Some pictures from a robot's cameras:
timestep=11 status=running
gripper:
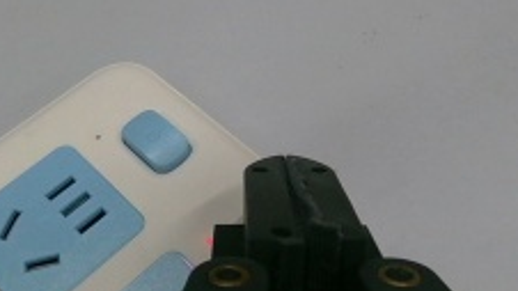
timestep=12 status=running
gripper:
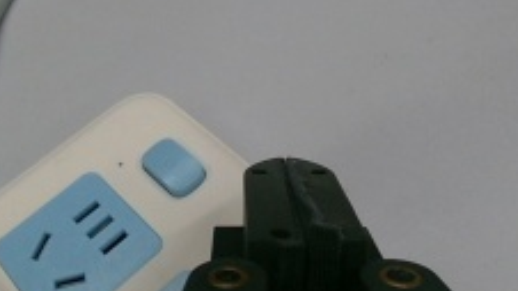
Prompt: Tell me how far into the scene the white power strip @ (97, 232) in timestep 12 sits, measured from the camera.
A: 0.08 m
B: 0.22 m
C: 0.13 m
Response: C

